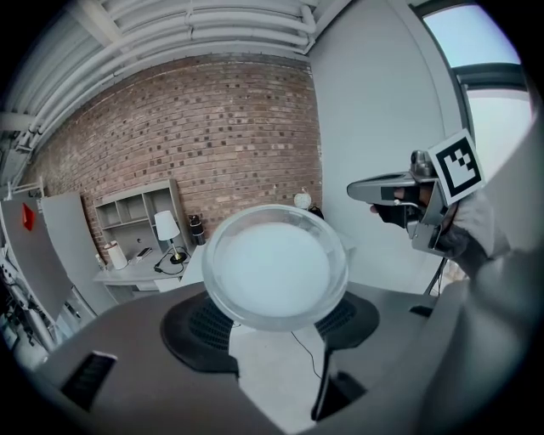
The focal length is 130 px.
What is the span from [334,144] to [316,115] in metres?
0.382

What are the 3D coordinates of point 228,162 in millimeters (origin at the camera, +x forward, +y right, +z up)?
(988, -362, 447)

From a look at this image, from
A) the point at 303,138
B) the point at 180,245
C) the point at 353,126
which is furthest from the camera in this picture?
the point at 303,138

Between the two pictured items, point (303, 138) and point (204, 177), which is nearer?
point (204, 177)

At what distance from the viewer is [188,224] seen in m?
1.022

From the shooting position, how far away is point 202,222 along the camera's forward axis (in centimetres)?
105.6

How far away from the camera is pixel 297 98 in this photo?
0.972 m

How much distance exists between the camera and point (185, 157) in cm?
87.6

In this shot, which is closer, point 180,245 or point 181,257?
point 181,257

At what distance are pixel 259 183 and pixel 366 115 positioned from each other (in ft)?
3.335

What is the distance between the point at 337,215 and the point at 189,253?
1.358 metres

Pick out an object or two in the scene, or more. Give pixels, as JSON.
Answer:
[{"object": "frosty white plastic cup", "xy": [275, 267]}]

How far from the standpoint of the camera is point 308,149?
3.786 feet

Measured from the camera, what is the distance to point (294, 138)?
3.565 ft

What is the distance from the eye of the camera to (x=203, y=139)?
0.878m

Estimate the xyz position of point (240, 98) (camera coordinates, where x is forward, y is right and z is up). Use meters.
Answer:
(0.855, -0.272, 1.010)

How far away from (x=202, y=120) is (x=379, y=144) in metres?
1.340

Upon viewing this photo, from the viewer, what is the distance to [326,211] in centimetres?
131.6
